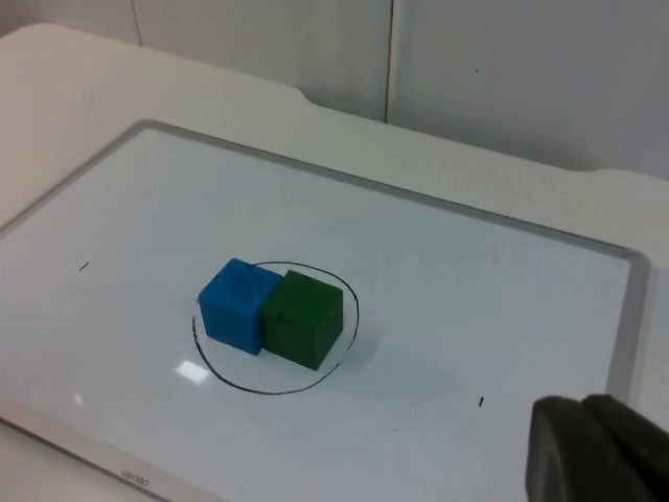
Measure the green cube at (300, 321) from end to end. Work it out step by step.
Real span: about 6.7 cm
Edges: (285, 357), (318, 280)
Span in pixels = sqrt((318 - 285)^2 + (357 - 280)^2) = 84 px
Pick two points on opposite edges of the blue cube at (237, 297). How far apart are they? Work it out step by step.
Real span: about 6.7 cm
Edges: (222, 342), (250, 264)
Span in pixels = sqrt((250 - 222)^2 + (342 - 264)^2) = 83 px
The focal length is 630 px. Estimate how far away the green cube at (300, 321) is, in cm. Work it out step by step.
Depth = focal length * real span / span in pixels = 630 * 6.7 / 84 = 50.2 cm
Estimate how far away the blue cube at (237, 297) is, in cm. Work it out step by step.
Depth = focal length * real span / span in pixels = 630 * 6.7 / 83 = 50.9 cm
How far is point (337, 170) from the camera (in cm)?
71.0
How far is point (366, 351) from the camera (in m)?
0.518
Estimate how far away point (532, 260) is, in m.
0.597
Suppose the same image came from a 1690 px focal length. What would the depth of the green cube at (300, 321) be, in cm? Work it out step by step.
Depth = focal length * real span / span in pixels = 1690 * 6.7 / 84 = 134.8 cm
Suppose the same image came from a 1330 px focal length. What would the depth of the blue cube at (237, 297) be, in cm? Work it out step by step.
Depth = focal length * real span / span in pixels = 1330 * 6.7 / 83 = 107.4 cm
